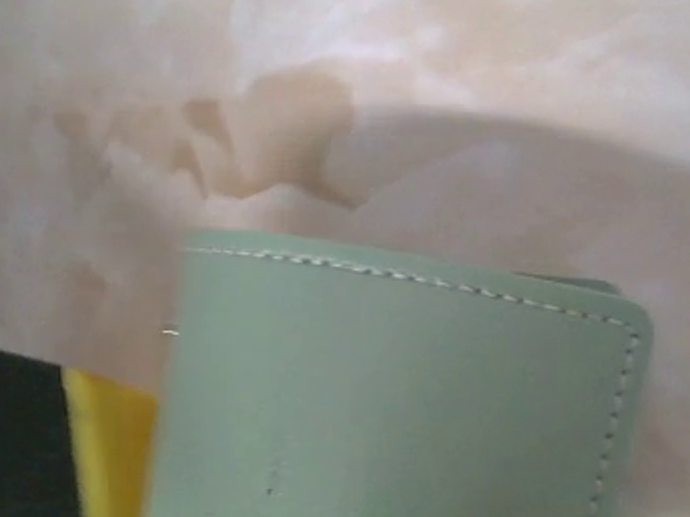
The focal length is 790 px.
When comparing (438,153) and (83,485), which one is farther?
(438,153)

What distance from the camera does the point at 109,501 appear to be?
0.422 ft

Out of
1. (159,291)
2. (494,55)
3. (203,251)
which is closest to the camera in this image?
(203,251)

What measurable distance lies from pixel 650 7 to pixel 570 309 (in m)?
0.063

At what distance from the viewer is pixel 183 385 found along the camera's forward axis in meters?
0.120

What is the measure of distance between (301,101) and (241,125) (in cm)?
1.5

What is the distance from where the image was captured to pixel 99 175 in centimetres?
18.5

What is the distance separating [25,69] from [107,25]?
2.6 cm

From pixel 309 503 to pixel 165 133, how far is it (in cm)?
10.1

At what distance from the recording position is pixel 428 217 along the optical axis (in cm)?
15.0

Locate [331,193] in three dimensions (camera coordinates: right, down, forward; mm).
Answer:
(-2, -13, 159)

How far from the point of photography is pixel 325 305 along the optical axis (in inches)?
4.18

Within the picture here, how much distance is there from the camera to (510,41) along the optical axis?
0.475 ft

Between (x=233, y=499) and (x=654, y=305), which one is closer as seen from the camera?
(x=233, y=499)

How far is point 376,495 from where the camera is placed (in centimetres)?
10.0

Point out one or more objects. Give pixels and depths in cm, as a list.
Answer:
- card holder [398, 449]: 10.0 cm

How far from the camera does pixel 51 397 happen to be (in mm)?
127

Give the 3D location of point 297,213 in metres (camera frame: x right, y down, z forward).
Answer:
(-0.009, -0.009, 0.162)
